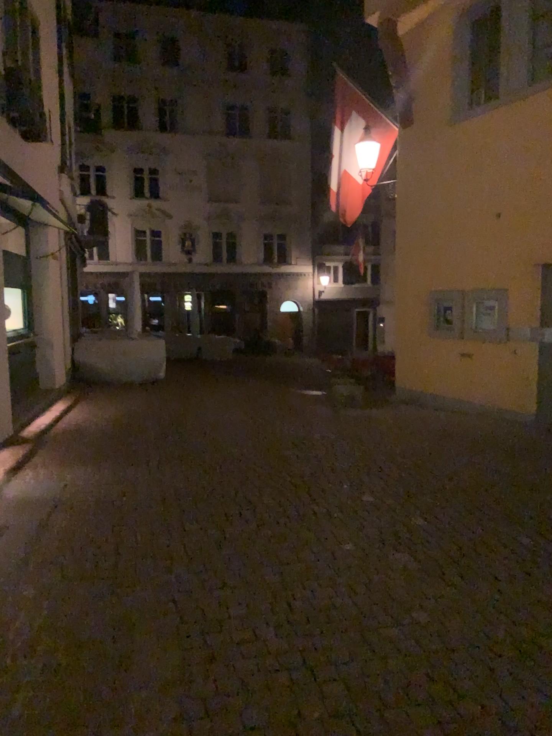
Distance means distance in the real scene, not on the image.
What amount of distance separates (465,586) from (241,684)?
56.0 inches

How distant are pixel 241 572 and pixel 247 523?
767 millimetres

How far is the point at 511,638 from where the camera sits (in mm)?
2748

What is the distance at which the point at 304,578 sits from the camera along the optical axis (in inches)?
132

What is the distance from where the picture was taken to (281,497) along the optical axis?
4.73m

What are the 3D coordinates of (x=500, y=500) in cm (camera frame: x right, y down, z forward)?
(173, 108, 470)

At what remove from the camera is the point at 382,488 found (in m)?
4.96

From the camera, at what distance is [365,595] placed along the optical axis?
10.4 feet

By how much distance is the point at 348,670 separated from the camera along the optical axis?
2.51 m

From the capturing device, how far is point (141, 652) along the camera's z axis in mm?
2621

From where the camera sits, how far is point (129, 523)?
13.5ft

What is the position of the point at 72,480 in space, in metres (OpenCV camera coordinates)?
(-1.66, 0.98, 4.99)

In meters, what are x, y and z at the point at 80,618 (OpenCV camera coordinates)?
(-0.91, 1.21, 2.87)

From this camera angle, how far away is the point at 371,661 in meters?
2.57

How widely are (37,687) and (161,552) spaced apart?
1.33 meters
